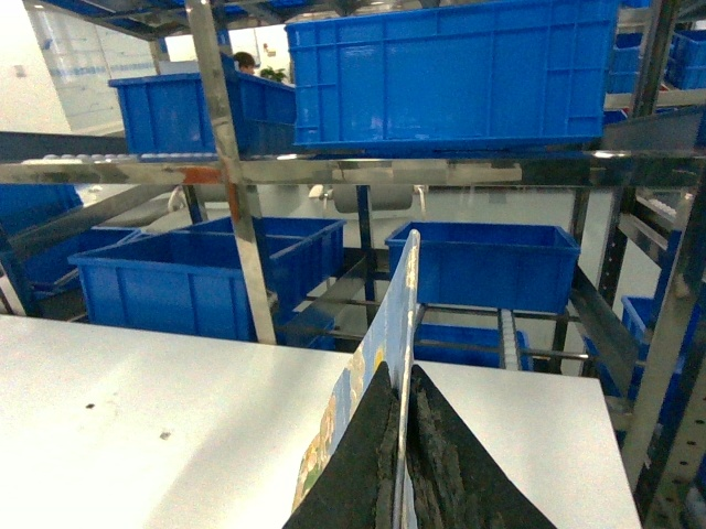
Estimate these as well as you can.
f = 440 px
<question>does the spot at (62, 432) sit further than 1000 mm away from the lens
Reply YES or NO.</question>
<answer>NO</answer>
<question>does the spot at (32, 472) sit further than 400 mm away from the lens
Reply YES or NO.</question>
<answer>YES</answer>
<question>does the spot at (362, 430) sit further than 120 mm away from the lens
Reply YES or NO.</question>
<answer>NO</answer>
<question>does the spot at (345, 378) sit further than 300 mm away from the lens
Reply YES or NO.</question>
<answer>NO</answer>
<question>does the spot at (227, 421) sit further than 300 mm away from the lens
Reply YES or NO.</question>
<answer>YES</answer>
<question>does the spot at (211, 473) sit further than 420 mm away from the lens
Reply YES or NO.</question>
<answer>YES</answer>
